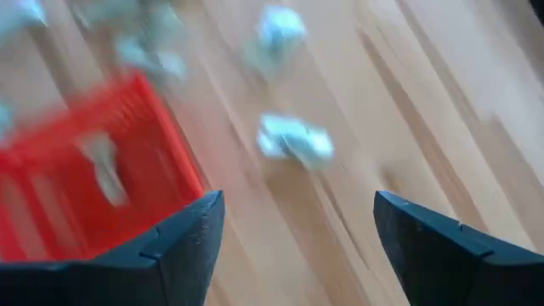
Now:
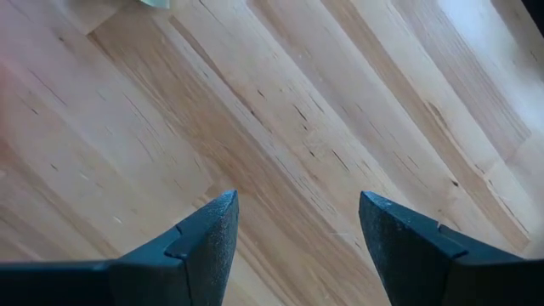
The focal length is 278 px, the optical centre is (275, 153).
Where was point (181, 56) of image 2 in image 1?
[320, 201]
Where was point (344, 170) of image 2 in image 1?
out of view
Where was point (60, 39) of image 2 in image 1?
[246, 174]
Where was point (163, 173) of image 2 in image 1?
[285, 280]
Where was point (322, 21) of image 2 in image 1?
[437, 197]
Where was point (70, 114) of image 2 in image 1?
[238, 223]
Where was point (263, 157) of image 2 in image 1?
[360, 290]
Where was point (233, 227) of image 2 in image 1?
on the gripper
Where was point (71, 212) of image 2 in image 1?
[219, 287]
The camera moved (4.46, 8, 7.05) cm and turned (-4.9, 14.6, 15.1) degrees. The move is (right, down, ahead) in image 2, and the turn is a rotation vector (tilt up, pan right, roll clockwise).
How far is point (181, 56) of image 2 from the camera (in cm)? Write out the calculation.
Match in image 1: (320, 201)
Lens distortion: small
Corrected for the turn = (320, 201) rotated by (4.9, -14.6, -15.1) degrees = (257, 173)
Shift in y = 173 - 56 = 117 px
Pixels from centre = 173 - 153 = 20 px
Depth = (focal length × move down - pixels from centre × move ahead) / shift = (278 × 8 - 20 × 7.05) / 117 = (2224 - 141) / 117 = 2083 / 117 = 17.8 cm
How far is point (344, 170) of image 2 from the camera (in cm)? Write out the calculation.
Match in image 1: out of view, so can't triangulate
Estimated depth ≈ 20.4 cm
